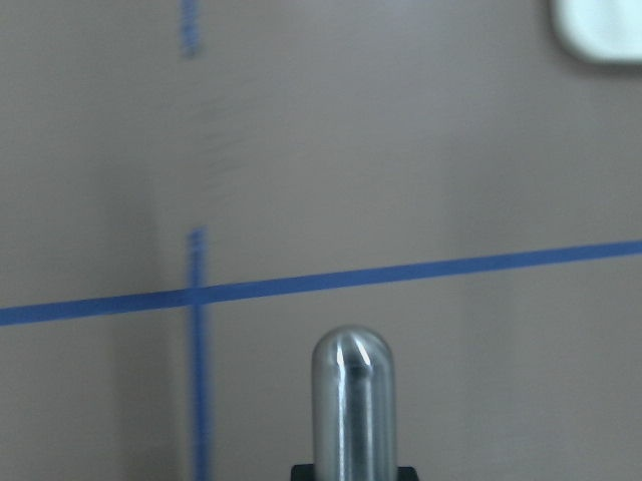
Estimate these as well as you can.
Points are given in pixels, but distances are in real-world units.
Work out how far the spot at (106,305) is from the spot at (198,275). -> roughly 5.2 centimetres
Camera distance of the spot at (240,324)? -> roughly 26.6 centimetres
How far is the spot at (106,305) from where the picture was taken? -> roughly 25.7 centimetres
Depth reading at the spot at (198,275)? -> roughly 26.5 centimetres
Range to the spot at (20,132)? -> roughly 25.8 centimetres
